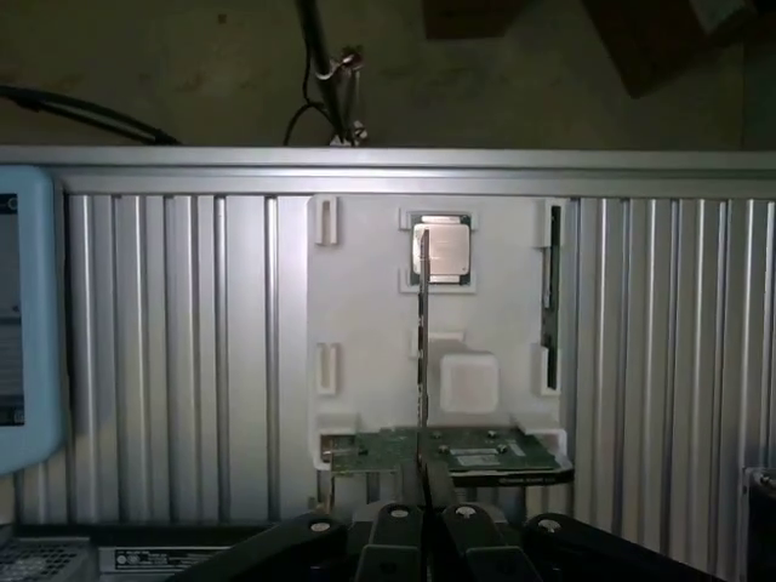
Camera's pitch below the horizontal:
88°
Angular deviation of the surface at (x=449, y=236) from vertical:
89°
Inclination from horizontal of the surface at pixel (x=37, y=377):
2°
